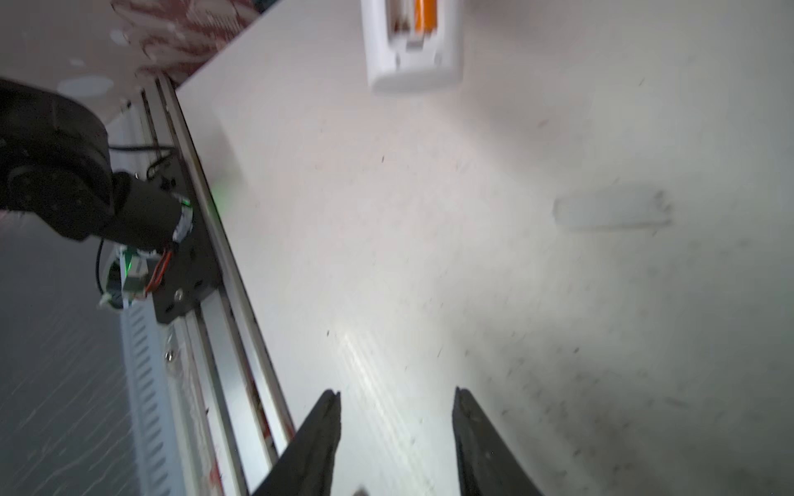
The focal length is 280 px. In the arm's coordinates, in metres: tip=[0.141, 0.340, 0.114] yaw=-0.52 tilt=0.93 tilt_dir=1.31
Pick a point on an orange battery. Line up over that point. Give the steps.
Orange battery: pixel (426, 21)
Where the gripper would land: (442, 389)
Offset right in the picture ~ 0.024 m (measured parallel to the ground, though from here the point appears left of the landing spot)
Offset up in the picture ~ 0.145 m
Picture right, in the arm's axes = (cos(yaw), sin(yaw)) = (cos(-0.52), sin(-0.52)) = (0.868, -0.497)
Picture up, in the arm's axes = (-sin(yaw), cos(yaw)) = (0.497, 0.868)
Move = offset right * picture right + offset up * picture up = 0.024 * (0.868, -0.497) + 0.145 * (0.497, 0.868) = (0.093, 0.114) m
New position = tip + move = (0.141, 0.340) + (0.093, 0.114) = (0.234, 0.454) m
Distance to move = sqrt(0.093**2 + 0.114**2) = 0.147 m
Lined up already (within 0.02 m)? 0.147 >= 0.02, so no
